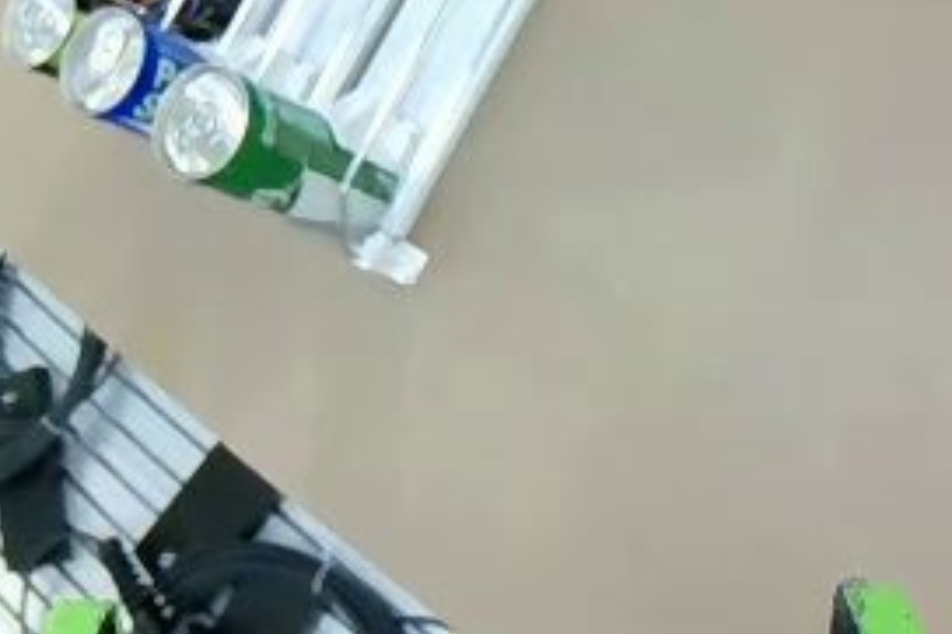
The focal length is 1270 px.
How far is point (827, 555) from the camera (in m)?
0.523
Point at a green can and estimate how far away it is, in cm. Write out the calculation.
Pixel: (236, 138)
Edge pixels: (251, 201), (297, 107)
Size in pixels = √((297 − 251)² + (201 − 107)²) = 105 px
Actual size ≈ 4.6 cm
Distance = focal length × actual size ÷ size in pixels = 1270 × 4.6 ÷ 105 = 55.6 cm
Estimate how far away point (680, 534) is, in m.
0.553
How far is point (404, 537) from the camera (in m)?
0.612
